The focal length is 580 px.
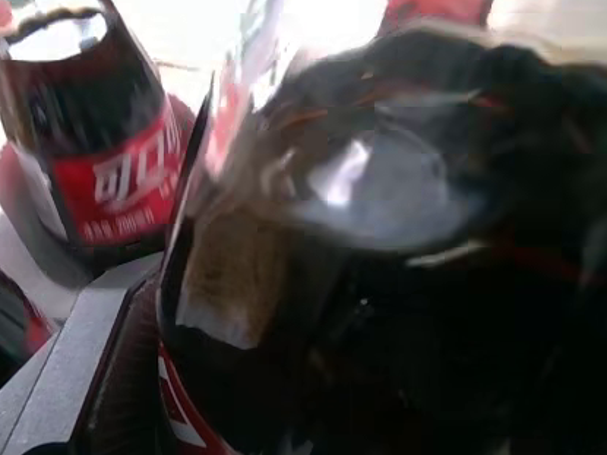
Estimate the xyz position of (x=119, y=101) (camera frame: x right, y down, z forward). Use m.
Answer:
(-0.046, -0.031, 0.141)

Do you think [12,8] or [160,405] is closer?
[160,405]

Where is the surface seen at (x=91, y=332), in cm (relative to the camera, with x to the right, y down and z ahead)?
(-2.6, 1.3, 7.0)

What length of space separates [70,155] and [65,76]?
0.02 m

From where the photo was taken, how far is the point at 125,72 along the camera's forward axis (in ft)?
0.47

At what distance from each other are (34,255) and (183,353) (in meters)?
0.11

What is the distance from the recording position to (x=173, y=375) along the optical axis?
6.5cm

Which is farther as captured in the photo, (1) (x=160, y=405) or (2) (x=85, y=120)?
(2) (x=85, y=120)

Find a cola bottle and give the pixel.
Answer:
(427,313)

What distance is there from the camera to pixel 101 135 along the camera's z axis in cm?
14.0

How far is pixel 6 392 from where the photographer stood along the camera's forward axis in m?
0.06

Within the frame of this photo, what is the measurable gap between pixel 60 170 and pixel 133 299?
79 millimetres

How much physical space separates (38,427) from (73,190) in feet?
0.31

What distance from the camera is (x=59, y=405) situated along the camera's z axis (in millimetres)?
60

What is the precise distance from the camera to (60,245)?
0.15 meters

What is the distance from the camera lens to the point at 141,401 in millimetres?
71

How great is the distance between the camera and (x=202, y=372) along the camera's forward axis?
60 millimetres

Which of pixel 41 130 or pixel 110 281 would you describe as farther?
pixel 41 130
